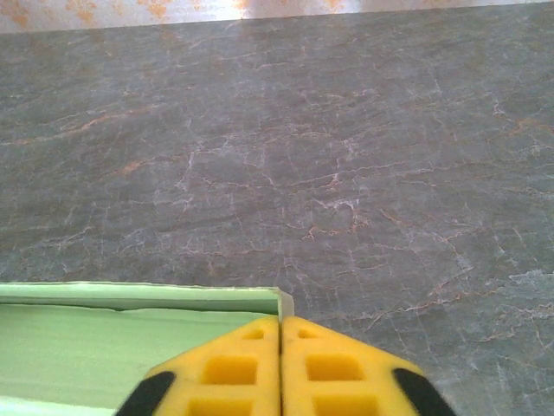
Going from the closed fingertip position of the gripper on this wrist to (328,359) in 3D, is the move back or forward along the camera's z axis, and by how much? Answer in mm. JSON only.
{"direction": "back", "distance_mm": 22}

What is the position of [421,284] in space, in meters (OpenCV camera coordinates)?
(0.089, 0.050, 0.211)

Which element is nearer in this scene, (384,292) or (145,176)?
(384,292)

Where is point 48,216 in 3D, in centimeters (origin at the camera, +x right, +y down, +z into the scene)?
(-20.5, 1.0, 29.6)

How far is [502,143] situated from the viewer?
11.08 inches

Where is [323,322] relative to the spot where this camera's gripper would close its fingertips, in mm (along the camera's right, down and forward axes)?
(25, 36, 110)

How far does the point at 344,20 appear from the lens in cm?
48.2

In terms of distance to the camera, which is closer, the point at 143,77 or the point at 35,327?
the point at 35,327

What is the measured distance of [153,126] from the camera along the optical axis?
367mm

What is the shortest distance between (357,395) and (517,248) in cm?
21.3

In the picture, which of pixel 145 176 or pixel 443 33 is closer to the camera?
pixel 145 176

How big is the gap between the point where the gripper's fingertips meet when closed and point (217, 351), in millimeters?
26

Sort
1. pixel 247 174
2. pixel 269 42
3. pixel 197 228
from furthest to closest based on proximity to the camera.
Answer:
pixel 269 42
pixel 247 174
pixel 197 228

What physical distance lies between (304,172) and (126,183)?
164 millimetres

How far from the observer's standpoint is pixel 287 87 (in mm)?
382

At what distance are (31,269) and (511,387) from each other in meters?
0.33

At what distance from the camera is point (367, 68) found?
388 millimetres

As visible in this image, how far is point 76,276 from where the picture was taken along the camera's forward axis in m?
0.25

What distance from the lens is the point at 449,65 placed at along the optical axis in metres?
0.37

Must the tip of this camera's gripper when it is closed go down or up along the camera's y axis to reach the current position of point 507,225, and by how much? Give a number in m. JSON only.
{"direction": "up", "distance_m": 0.021}

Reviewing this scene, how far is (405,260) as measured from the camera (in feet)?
0.73

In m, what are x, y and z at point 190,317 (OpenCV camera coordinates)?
(-0.034, 0.043, 0.128)

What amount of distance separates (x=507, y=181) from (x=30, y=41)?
2.483 feet

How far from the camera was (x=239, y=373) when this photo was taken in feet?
0.24

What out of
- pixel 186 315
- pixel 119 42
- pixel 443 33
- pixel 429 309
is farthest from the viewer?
pixel 119 42

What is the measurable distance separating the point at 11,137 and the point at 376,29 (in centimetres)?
47.4

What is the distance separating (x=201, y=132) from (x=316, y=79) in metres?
0.14
